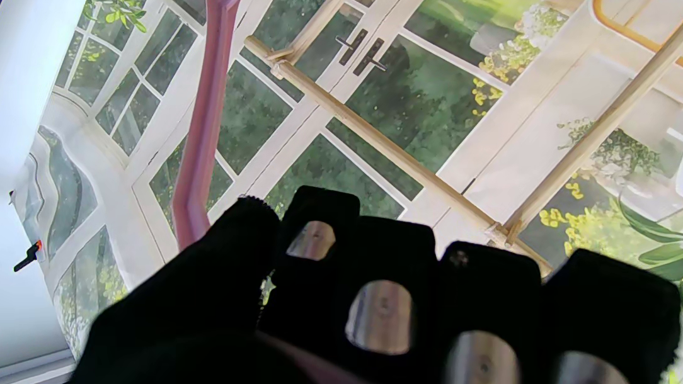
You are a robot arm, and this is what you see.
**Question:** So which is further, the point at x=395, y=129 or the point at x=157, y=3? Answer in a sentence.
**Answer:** My answer is the point at x=157, y=3.

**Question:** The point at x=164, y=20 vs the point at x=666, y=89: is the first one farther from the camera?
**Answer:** Yep

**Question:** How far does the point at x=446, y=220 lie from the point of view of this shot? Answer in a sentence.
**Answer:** The camera is 0.491 meters from the point at x=446, y=220.

